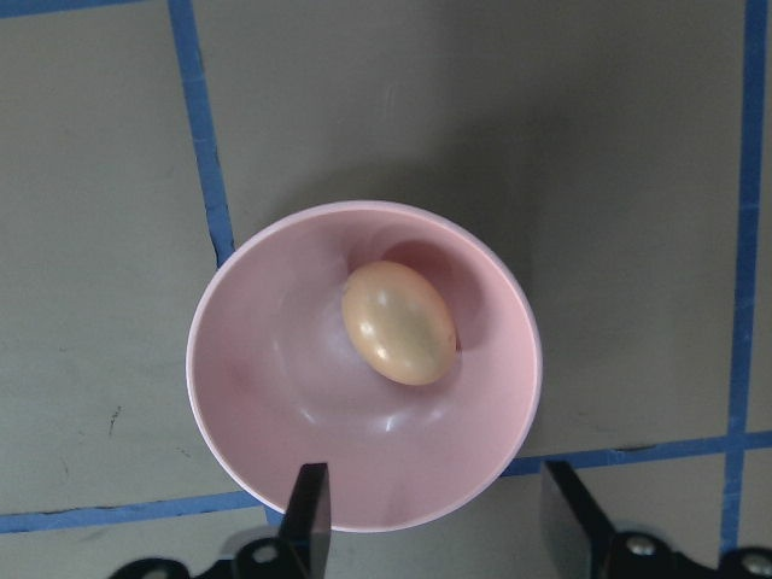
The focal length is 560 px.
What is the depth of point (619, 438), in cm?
28.4
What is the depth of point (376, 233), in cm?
22.5
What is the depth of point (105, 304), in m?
0.261
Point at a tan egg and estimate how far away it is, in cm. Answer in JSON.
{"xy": [398, 323], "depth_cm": 22.8}
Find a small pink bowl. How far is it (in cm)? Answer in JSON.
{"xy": [211, 363], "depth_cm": 22.1}
